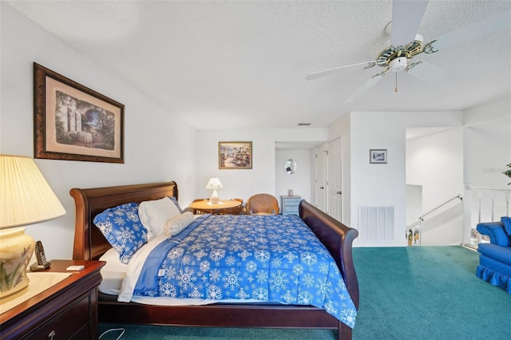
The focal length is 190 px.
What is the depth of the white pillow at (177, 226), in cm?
192.4
